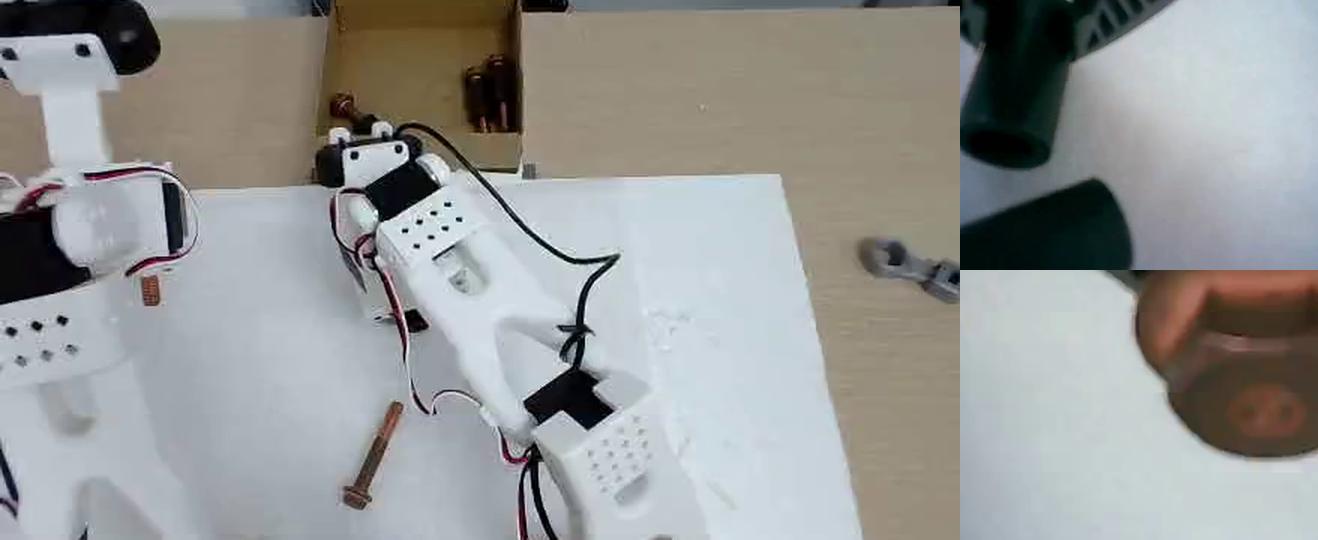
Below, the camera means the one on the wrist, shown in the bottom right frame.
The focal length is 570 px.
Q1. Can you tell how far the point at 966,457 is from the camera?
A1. Roughly 283 millimeters.

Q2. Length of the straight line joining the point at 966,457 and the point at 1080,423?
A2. Roughly 60 millimeters.

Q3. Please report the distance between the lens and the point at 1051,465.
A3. Roughly 285 millimeters.

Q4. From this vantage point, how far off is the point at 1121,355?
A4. Roughly 287 millimeters.

